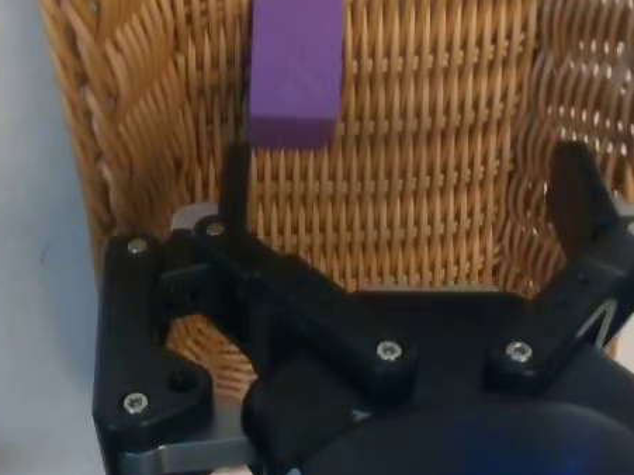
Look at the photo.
Taking depth into account, the spot at <529, 194> and the spot at <385, 391> are 23 centimeters apart.
Taking depth into account, the spot at <134, 13> and the block near <295, 48> are 5 centimeters apart.
Taking depth into account, the spot at <75, 4> and the spot at <276, 219> are 13 centimeters apart.
Taking depth into account, the spot at <83, 4> and the spot at <31, 412> are 23 centimeters apart.
The spot at <385, 391> has a depth from the camera of 13 centimeters.
The block near <295, 48> appears at a camera distance of 29 centimeters.
The estimated depth of the spot at <75, 4> from the camera is 24 centimeters.
